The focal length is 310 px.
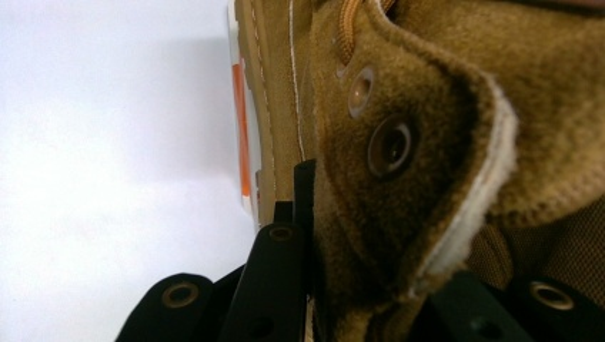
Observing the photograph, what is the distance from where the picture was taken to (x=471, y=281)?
0.063 meters

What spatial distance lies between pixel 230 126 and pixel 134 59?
121mm

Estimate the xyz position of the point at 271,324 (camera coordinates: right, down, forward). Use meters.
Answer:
(-0.005, 0.028, 0.056)

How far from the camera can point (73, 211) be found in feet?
1.056

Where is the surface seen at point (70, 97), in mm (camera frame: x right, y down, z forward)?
(-237, -75, 315)

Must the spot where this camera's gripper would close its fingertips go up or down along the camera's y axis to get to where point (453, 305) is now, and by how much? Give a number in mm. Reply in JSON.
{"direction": "down", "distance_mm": 19}

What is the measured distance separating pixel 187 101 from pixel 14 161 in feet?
0.584

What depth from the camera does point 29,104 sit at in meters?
0.307

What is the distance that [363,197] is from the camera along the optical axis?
63 mm

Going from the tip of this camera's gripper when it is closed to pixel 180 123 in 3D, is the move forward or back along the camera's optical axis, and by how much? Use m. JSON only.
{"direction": "forward", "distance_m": 0.230}

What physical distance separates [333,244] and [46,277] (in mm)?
382

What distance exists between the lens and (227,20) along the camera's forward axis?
1.149 feet

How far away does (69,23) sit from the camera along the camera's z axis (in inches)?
12.28

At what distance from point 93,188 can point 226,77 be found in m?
0.186

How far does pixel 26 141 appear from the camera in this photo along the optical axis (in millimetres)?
308

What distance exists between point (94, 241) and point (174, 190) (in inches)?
3.85

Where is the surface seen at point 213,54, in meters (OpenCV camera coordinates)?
(-0.099, -0.131, 0.348)

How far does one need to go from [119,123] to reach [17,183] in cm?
11.3

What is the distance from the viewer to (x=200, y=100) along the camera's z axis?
34.7 cm

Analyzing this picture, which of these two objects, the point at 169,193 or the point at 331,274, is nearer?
the point at 331,274

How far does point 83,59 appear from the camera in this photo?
0.316 metres

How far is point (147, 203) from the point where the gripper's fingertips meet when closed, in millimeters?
290

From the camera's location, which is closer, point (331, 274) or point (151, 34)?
point (331, 274)

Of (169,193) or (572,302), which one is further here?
(169,193)

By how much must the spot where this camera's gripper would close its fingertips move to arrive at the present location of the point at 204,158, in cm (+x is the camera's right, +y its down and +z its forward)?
(-12.0, -2.0, 23.9)
